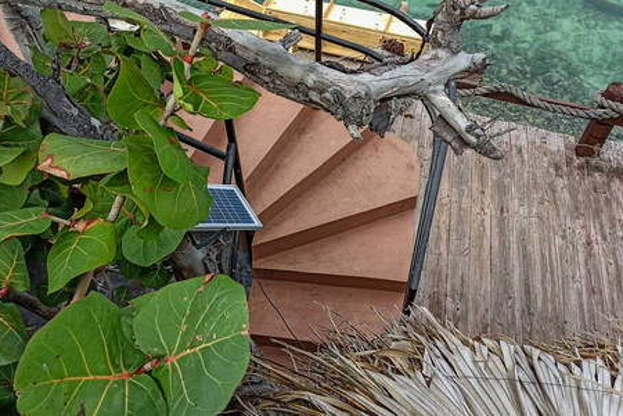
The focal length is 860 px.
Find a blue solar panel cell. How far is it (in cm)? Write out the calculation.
Position in the image: (229, 211)
Opposite edges: (208, 190), (259, 228)
Apparent span = sqrt((259 - 208)^2 + (228 - 190)^2) = 64 px
Physical span ≈ 24.2 cm
Depth = focal length * physical span / apparent span = 860 * 24.2 / 64 = 325.2 cm
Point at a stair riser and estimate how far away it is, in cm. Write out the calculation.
Position in the image: (331, 228)
Opposite edges: (254, 253), (416, 201)
Apparent span = sqrt((416 - 254)^2 + (253 - 201)^2) = 170 px
Physical span ≈ 90.1 cm
Depth = focal length * physical span / apparent span = 860 * 90.1 / 170 = 455.8 cm
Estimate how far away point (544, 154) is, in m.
5.517
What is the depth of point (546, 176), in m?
5.388
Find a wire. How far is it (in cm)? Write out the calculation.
Position in the image: (276, 308)
Opposite edges: (256, 276), (298, 340)
Apparent span = sqrt((298 - 256)^2 + (340 - 276)^2) = 77 px
Physical span ≈ 36.5 cm
Depth = focal length * physical span / apparent span = 860 * 36.5 / 77 = 407.7 cm
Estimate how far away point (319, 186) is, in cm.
477.2
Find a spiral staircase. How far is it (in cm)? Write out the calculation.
Position in the image: (319, 217)
Opposite edges: (255, 86), (360, 327)
Apparent span = sqrt((360 - 255)^2 + (327 - 86)^2) = 263 px
Physical span ≈ 141.0 cm
Depth = focal length * physical span / apparent span = 860 * 141.0 / 263 = 461.1 cm
